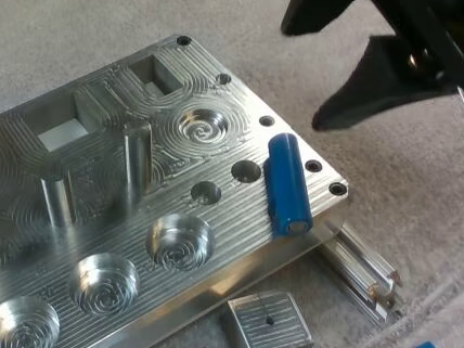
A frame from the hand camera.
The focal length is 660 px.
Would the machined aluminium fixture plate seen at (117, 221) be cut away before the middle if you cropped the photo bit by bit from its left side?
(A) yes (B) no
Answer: A
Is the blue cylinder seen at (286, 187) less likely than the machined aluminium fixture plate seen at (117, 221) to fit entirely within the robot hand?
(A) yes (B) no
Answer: B
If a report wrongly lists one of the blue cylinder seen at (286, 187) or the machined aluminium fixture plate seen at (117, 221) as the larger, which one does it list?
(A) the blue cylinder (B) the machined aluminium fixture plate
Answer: A
